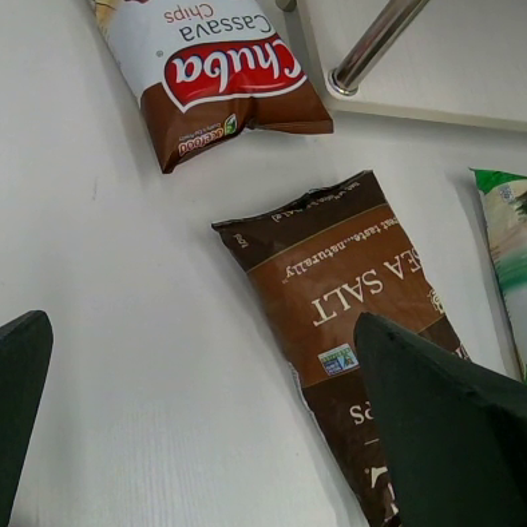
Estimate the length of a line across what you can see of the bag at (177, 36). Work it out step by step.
True size ≈ 13.1 cm
Opposite edges: (119, 64), (255, 1)
Apparent size = √((255 - 119)² + (64 - 1)²) = 150 px
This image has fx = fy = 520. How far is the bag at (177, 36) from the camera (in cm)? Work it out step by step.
Depth = focal length · true size / apparent size = 520 · 13.1 / 150 = 45.4 cm
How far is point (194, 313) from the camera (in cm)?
41.3
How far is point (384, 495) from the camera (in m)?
0.37
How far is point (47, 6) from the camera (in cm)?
47.6
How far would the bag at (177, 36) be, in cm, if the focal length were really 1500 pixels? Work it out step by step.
Depth = focal length · true size / apparent size = 1500 · 13.1 / 150 = 131.0 cm
